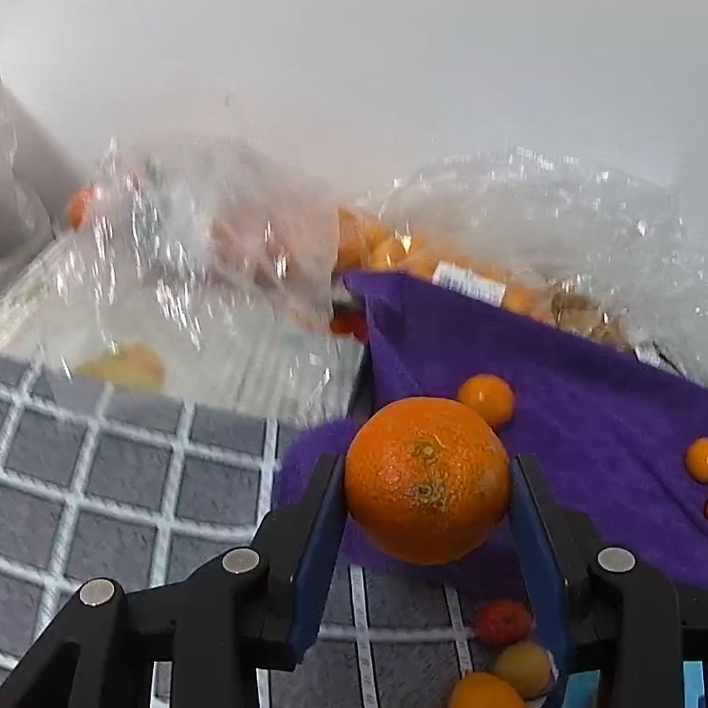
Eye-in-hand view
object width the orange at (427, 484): 38 mm
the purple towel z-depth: 340 mm
